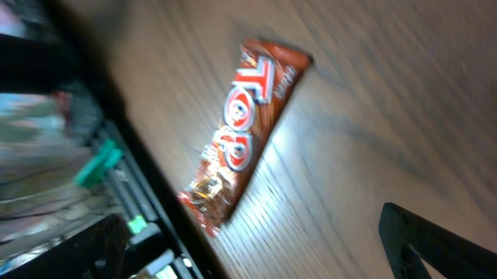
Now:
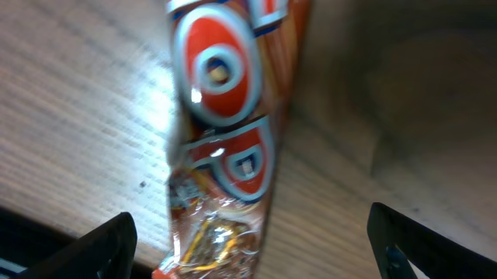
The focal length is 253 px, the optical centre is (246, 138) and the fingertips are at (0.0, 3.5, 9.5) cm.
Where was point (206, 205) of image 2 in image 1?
[216, 164]
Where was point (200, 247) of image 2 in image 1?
[205, 184]
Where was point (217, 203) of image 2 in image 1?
[221, 165]
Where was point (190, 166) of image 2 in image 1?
[216, 141]
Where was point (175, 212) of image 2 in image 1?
[203, 161]
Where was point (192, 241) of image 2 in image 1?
[203, 178]
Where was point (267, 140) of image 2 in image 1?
[249, 145]
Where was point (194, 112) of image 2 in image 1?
[224, 121]
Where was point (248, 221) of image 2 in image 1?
[230, 181]
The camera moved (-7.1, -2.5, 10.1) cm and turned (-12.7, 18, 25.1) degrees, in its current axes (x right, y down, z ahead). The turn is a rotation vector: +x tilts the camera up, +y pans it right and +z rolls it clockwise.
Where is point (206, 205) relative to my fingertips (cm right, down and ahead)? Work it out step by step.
In image 1: (216, 164)
Lens distortion: small
Without the rotation = (216, 164) rotated by (12.7, -18, -25.1) degrees = (135, 138)
Parallax in x = 135 - 206 = -71 px
Pixels from centre = 135 - 246 = -111 px
Depth = (focal length × move right - pixels from centre × move ahead) / parallax = (253 × (-7.1) - (-111) × 10.1) / (-71) = (-1796.3 - (-1121.1)) / (-71) = -675.2 / (-71) = 9.5 cm
Right of the camera = (x - centre x) × depth / focal length = (206 - 246) × 9.5 / 253 = -1.5 cm
Down from the camera = (y - centre y) × depth / focal length = (205 - 138) × 9.5 / 253 = 2.5 cm
Offset = (right, down, depth) - fingertips = (-1.5, 2.5, 9.5) - (0.0, 3.5, 9.5) = (-1.5, -1.0, 0.0) cm
Between the fingers? yes
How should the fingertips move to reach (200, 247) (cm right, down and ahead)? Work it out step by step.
In image 1: (205, 184)
Lens distortion: small
Without the rotation = (205, 184) rotated by (12.7, -18, -25.1) degrees = (134, 162)
Parallax in y = 162 - 247 = -85 px
Pixels from centre = 162 - 138 = 24 px
Depth = (focal length × move down - pixels from centre × move ahead) / parallax = (253 × (-2.5) - 24 × 10.1) / (-85) = (-632.5 - 242.4) / (-85) = -874.9 / (-85) = 10.3 cm
Right of the camera = (x - centre x) × depth / focal length = (200 - 246) × 10.3 / 253 = -1.9 cm
Down from the camera = (y - centre y) × depth / focal length = (247 - 138) × 10.3 / 253 = 4.4 cm
Offset = (right, down, depth) - fingertips = (-1.9, 4.4, 10.3) - (0.0, 3.5, 9.5) = (-1.9, 0.9, 0.8) cm
Between the fingers? maybe
